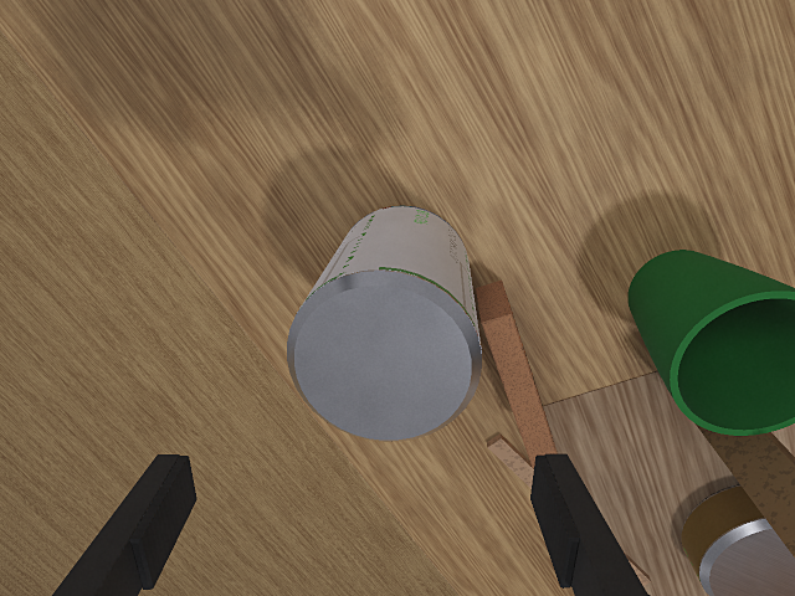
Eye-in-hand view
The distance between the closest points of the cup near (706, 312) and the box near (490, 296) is 6 cm.
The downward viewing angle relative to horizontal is 66 degrees.
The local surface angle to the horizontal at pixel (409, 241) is 90 degrees.
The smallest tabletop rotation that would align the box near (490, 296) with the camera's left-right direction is 69 degrees.
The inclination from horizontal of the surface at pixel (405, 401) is 0 degrees.
